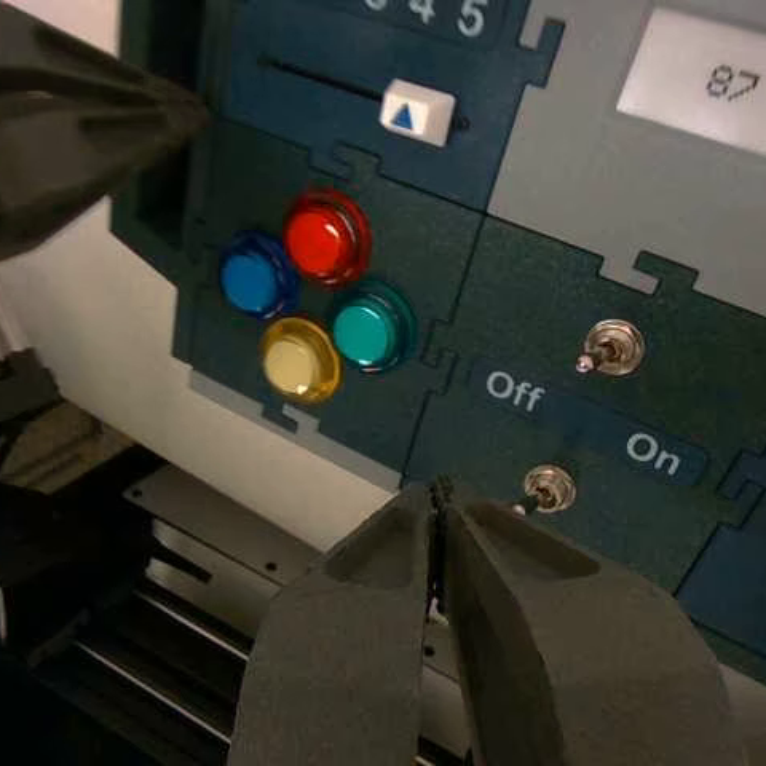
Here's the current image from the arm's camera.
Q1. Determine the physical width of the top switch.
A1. 1.7 cm wide.

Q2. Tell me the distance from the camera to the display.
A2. Maybe 16.8 cm.

